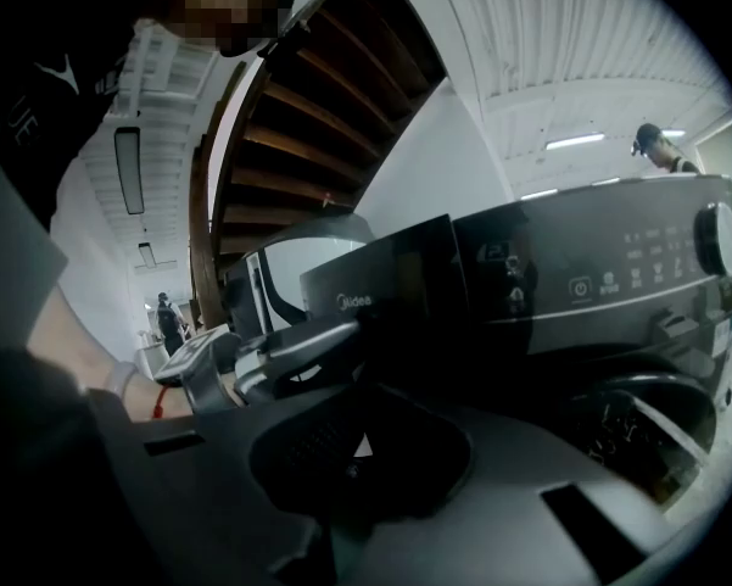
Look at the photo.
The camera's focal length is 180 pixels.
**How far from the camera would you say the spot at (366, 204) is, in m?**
1.76

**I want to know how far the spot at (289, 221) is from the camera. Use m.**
1.44

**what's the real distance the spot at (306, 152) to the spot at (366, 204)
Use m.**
0.80

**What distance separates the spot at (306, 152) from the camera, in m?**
1.09

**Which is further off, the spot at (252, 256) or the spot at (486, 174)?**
spot at (486, 174)

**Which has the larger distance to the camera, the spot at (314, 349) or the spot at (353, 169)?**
spot at (353, 169)

